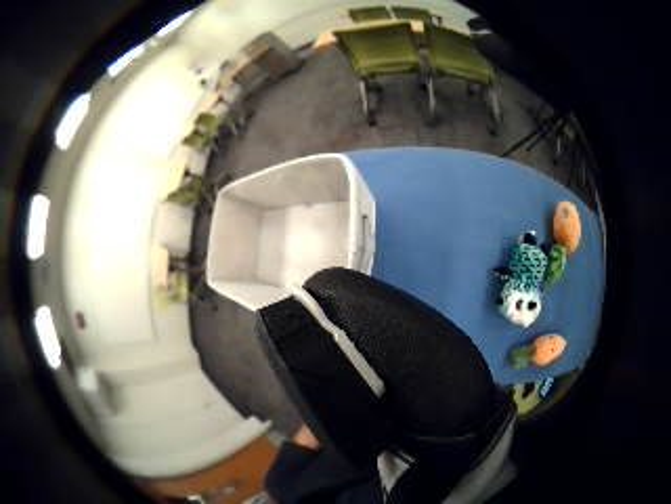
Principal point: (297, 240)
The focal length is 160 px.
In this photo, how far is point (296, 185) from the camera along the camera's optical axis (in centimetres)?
28.0

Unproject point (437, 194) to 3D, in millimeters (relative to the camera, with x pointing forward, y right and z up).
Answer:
(235, 256, 87)

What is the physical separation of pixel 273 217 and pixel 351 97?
158.6 cm

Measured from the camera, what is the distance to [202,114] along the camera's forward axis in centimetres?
159.7

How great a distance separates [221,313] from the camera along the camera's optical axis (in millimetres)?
1836

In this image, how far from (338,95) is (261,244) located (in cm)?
174.3

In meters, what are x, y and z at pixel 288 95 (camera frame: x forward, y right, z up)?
(1.647, -0.131, 1.897)

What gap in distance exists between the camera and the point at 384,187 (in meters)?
0.30

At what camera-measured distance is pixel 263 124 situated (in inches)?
70.69

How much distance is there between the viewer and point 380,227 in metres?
0.30

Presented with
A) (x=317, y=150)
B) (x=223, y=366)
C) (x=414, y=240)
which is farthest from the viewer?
(x=223, y=366)

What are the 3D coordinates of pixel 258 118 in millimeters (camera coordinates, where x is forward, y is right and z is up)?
(1889, -550, 1716)

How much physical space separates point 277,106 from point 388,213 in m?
2.27

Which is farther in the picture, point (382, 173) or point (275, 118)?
point (275, 118)

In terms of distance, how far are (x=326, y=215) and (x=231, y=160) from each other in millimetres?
2275

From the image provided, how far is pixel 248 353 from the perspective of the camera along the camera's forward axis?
4.930 feet

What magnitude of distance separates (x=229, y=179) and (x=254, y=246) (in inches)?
76.96

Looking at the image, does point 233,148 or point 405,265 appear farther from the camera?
point 233,148

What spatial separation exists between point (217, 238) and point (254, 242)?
10.5 cm

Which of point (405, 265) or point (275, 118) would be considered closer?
point (405, 265)

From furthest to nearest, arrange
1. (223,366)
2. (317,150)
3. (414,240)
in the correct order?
(223,366) > (317,150) > (414,240)

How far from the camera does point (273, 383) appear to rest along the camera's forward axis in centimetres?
128.1

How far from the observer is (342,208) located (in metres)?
0.31
